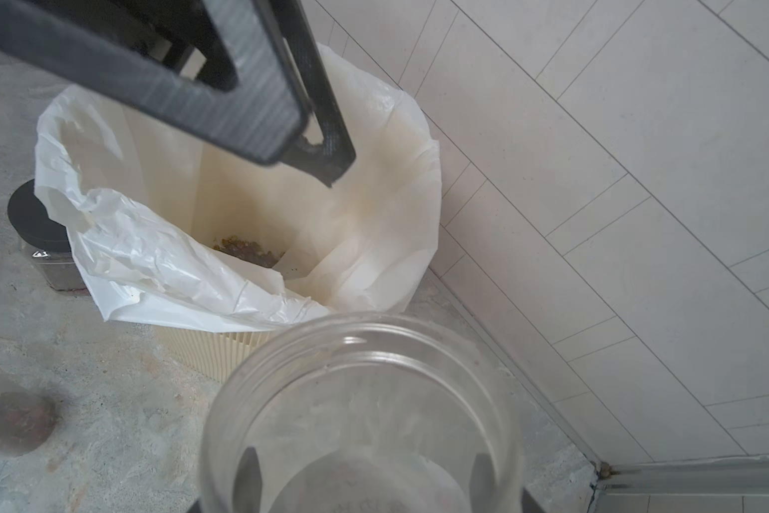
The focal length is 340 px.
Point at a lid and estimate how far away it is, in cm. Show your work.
Location: (45, 233)
Edges: (14, 190), (56, 252)
Apparent size = √((56 − 14)² + (252 − 190)²) = 75 px
Actual size ≈ 7.7 cm
Distance from the camera = focal length × actual size / apparent size = 340 × 7.7 / 75 = 34.9 cm
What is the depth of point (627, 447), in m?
0.580
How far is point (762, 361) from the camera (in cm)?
42.8
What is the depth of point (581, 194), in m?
0.459
